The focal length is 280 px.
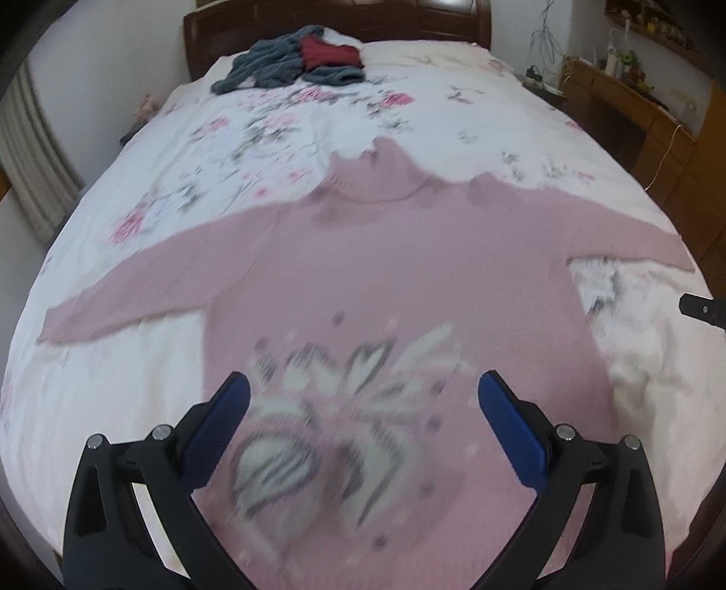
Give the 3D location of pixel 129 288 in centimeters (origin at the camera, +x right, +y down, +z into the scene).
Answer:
(-35.6, -1.5, 30.9)

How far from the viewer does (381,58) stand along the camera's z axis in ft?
2.845

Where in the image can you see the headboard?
(336, 17)

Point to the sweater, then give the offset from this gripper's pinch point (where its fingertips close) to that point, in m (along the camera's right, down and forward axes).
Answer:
[408,282], offset (0.049, -0.054, 0.178)

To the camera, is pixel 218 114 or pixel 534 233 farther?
pixel 218 114

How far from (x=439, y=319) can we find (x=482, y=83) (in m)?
0.994

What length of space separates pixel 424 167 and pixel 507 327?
309mm

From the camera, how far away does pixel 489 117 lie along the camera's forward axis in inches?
21.32

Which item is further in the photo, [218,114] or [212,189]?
[218,114]

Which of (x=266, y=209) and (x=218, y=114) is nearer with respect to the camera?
(x=266, y=209)

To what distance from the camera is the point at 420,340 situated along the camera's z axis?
0.266 metres

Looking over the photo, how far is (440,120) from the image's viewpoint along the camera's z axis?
1.760 feet

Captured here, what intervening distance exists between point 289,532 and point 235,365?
0.171m

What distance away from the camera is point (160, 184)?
470mm

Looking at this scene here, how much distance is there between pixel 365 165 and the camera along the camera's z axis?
448 mm

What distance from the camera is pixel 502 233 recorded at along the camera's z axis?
333 mm

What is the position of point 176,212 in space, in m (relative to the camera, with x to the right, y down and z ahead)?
(-0.345, -0.158, 0.408)

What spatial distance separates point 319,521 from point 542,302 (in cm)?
31.2

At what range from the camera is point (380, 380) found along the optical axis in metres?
0.246
